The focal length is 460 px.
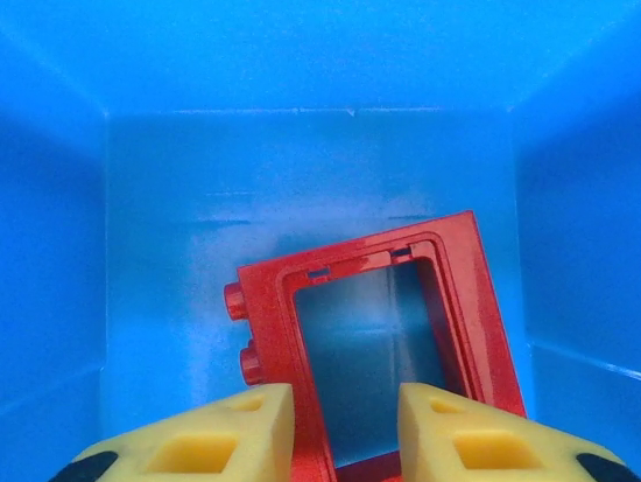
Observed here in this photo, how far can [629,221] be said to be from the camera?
0.328 ft

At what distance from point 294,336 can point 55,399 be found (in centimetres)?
5.8

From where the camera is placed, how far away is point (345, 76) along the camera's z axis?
0.380 feet

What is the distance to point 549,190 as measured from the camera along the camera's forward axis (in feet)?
0.41

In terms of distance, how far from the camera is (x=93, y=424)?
12.3 cm

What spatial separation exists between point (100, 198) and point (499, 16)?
0.359 feet

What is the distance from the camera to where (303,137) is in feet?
0.45

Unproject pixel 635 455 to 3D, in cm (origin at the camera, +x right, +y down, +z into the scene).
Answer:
(7.3, 5.0, 10.3)

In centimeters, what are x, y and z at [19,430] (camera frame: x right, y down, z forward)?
(-6.2, 3.9, 9.6)

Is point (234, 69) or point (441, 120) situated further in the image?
point (441, 120)

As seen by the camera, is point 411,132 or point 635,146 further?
point 411,132

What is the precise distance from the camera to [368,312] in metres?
0.13

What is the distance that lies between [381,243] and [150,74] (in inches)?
2.73

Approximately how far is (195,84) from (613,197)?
0.11m

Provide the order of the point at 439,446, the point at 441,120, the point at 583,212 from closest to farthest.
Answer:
the point at 439,446, the point at 583,212, the point at 441,120

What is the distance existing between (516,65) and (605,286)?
5.9cm

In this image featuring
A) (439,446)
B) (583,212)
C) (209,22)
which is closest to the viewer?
(439,446)

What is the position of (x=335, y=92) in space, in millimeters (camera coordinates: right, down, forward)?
(4, -41, 125)

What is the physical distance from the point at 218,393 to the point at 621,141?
122 mm

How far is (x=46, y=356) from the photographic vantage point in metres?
0.10

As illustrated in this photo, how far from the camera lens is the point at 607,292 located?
0.11m

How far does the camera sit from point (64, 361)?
11.1 centimetres

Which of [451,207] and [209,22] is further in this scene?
[451,207]
